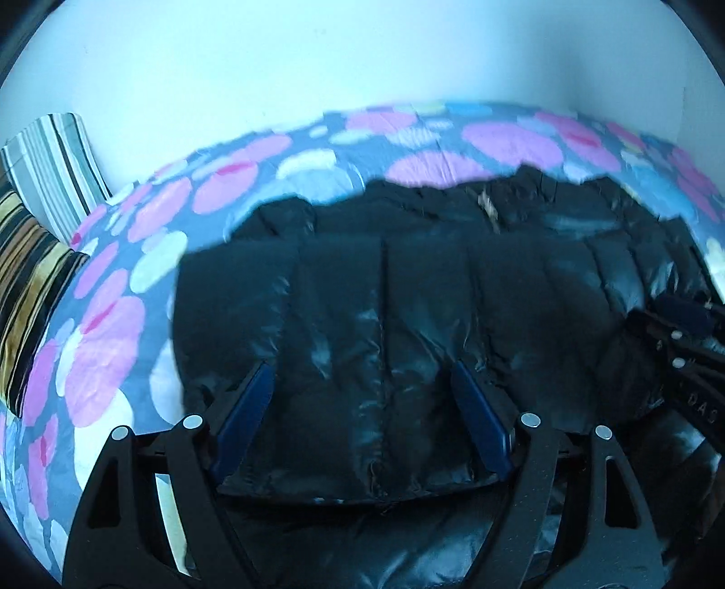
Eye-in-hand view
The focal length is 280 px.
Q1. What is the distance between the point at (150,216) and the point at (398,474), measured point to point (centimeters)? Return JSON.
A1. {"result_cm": 53.4}

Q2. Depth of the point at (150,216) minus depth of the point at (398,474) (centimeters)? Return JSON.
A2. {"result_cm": 29.1}

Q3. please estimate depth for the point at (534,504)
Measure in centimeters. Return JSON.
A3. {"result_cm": 3.7}

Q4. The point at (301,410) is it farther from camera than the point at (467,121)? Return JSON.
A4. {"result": false}

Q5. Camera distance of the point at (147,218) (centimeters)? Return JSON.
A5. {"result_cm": 38.1}

